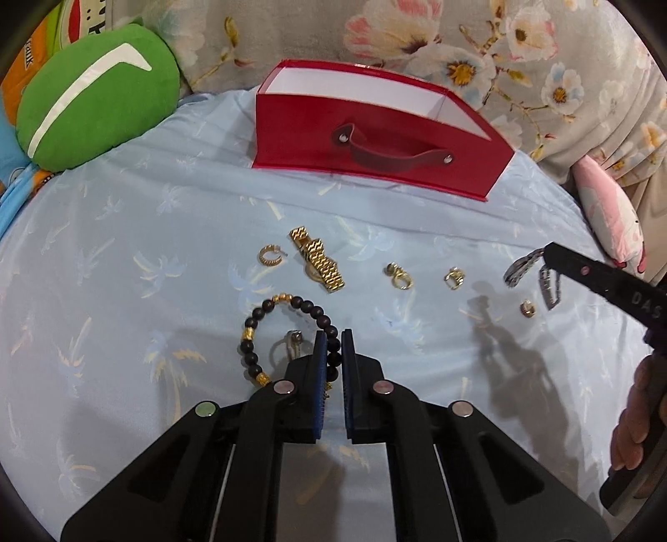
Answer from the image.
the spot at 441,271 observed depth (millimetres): 209
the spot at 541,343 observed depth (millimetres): 176
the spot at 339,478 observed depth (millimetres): 100
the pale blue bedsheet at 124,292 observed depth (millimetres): 141
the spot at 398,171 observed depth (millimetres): 263
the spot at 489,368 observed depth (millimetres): 155
